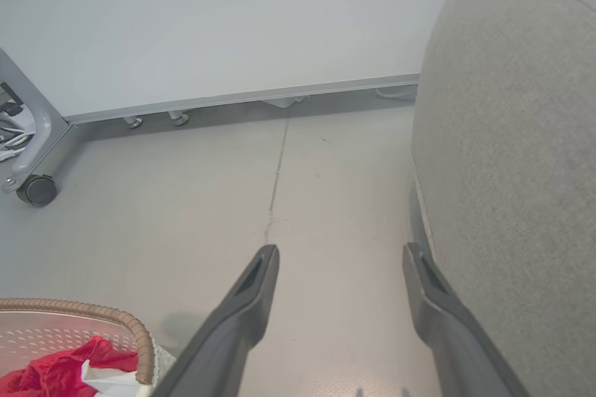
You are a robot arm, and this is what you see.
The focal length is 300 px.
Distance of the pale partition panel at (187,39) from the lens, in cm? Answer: 49.8
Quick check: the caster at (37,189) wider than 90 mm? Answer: Nope.
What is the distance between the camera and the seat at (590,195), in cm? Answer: 10.0
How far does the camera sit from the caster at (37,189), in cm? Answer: 53.8
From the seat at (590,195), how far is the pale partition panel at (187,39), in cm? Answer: 58.1
